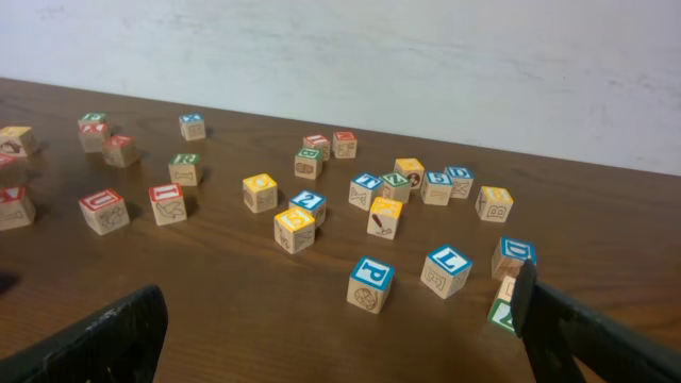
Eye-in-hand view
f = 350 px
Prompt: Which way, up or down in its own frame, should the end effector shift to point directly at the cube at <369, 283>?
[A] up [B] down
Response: [B]

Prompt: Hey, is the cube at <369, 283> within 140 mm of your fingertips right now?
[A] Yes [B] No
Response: [B]

